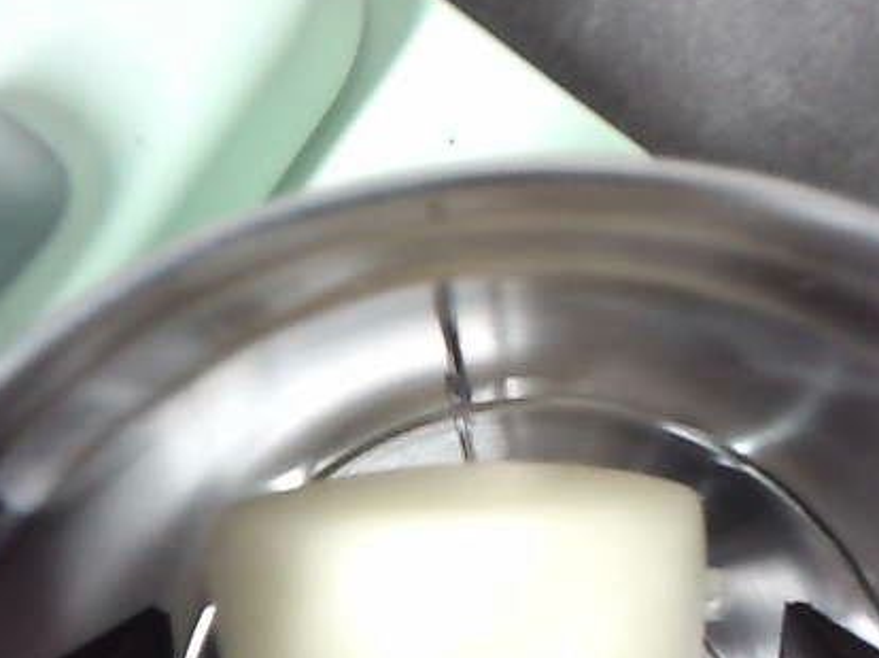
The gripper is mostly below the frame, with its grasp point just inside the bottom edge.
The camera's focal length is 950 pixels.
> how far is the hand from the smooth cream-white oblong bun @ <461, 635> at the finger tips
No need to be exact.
My estimate: 27 mm.
